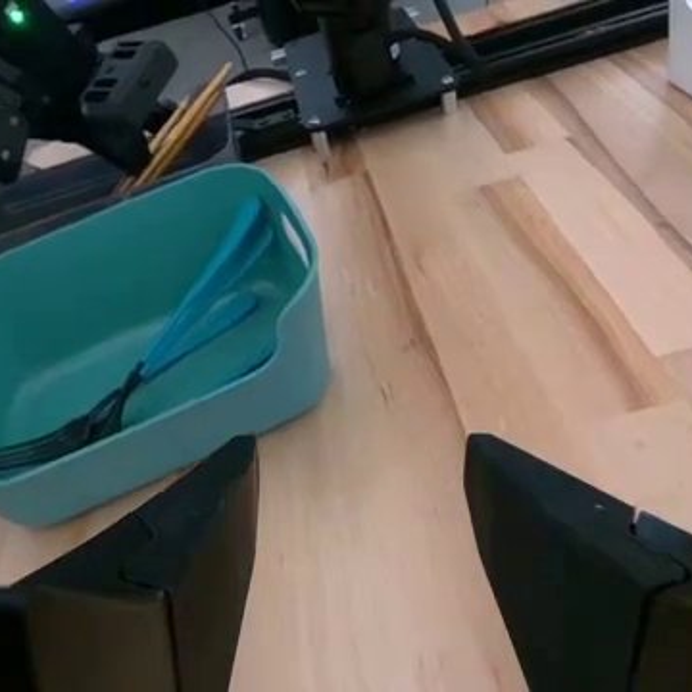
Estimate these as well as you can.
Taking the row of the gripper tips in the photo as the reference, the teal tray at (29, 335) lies above it.
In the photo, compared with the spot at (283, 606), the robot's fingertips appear higher.
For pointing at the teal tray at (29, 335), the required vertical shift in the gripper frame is down.
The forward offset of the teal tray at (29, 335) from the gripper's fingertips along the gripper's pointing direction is 25 cm.
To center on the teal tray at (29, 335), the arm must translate left.
